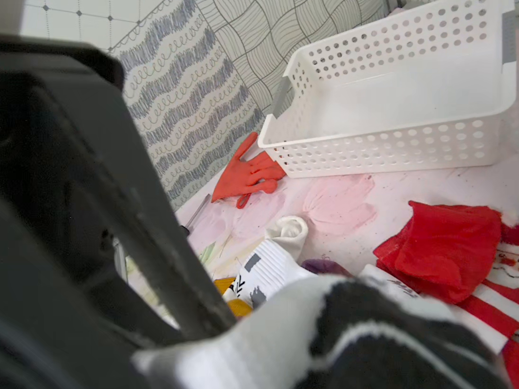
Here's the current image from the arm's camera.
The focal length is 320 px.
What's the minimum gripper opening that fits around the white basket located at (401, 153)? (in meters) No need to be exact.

about 0.30 meters

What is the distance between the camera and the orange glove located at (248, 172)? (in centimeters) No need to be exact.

about 55 centimeters

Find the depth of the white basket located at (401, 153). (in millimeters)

about 379 millimeters

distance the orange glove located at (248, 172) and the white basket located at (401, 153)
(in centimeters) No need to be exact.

about 25 centimeters

